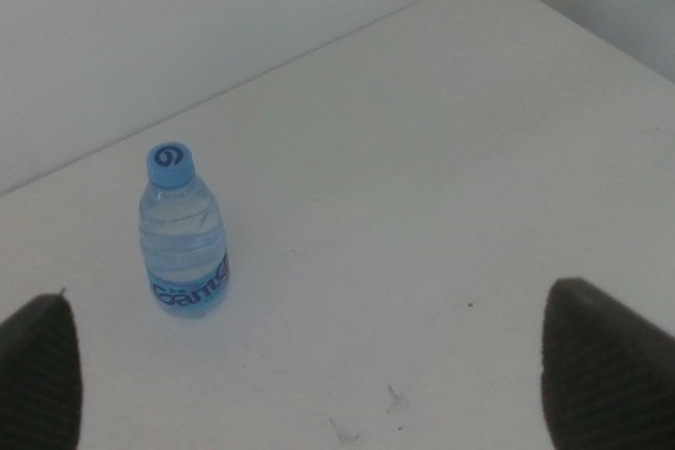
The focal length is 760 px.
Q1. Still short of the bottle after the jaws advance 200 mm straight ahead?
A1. yep

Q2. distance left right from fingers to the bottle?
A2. left 76 mm

